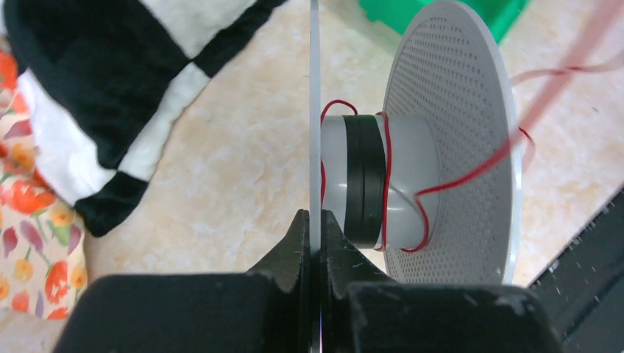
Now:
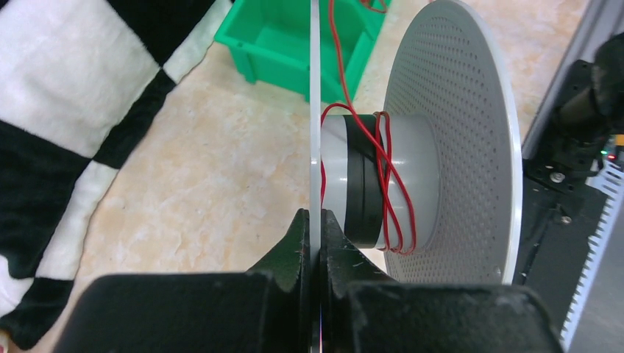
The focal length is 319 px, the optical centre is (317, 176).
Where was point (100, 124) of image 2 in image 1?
[212, 24]
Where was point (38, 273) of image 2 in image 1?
[120, 167]
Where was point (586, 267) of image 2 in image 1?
out of view
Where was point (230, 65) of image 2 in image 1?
out of view
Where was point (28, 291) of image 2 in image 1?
[109, 182]
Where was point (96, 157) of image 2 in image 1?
[196, 59]
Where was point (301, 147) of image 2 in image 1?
hidden
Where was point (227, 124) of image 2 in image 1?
[334, 60]
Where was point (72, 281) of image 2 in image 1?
[147, 183]
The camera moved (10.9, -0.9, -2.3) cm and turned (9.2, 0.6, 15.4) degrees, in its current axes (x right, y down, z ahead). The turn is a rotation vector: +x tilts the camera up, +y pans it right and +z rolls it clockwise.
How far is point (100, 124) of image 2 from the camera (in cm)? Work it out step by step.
Same point in image 1: (212, 24)
Lens distortion: small
Corrected for the turn = (212, 24) rotated by (-9.2, -0.6, -15.4) degrees = (186, 113)
Shift in x = 186 - 100 = 86 px
Pixels from centre = 186 - 317 = -131 px
Depth = (focal length * move right - pixels from centre * move ahead) / shift = (319 * 10.9 - (-131) * (-2.3)) / 86 = (3477.1 - 301.3) / 86 = 3175.8 / 86 = 36.9 cm
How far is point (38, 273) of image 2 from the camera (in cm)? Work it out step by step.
Same point in image 1: (120, 167)
Lens distortion: small
Corrected for the turn = (120, 167) rotated by (-9.2, -0.6, -15.4) degrees = (123, 273)
Shift in x = 123 - 38 = 85 px
Pixels from centre = 123 - 317 = -194 px
Depth = (focal length * move right - pixels from centre * move ahead) / shift = (319 * 10.9 - (-194) * (-2.3)) / 85 = (3477.1 - 446.2) / 85 = 3030.9 / 85 = 35.7 cm
